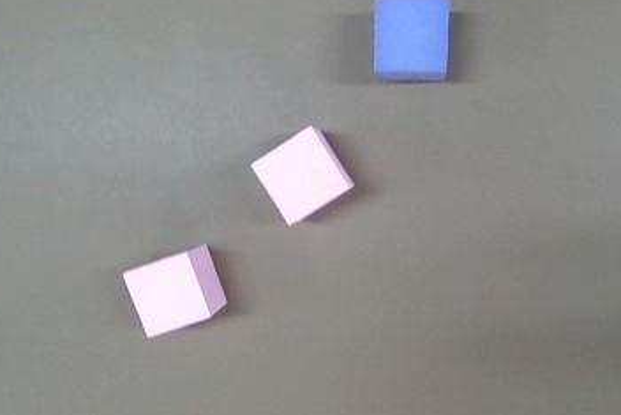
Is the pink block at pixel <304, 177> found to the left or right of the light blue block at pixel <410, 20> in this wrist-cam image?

Left.

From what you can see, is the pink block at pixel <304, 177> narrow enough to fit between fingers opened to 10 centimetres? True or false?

True.

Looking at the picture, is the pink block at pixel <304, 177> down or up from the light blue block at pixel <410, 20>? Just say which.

Down.

